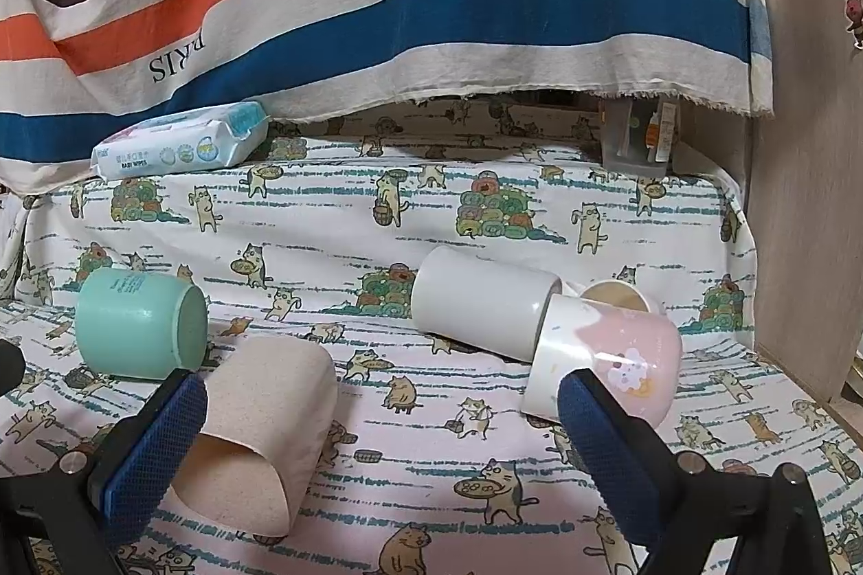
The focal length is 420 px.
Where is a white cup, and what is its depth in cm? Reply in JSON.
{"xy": [488, 305], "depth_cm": 32.5}
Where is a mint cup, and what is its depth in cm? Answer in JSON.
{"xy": [137, 323], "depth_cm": 26.7}
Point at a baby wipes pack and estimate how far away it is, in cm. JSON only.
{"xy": [214, 137], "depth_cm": 40.1}
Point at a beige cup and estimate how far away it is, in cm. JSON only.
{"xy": [264, 432], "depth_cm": 16.9}
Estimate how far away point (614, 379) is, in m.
0.21
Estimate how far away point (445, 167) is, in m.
0.39
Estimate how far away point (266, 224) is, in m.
0.42
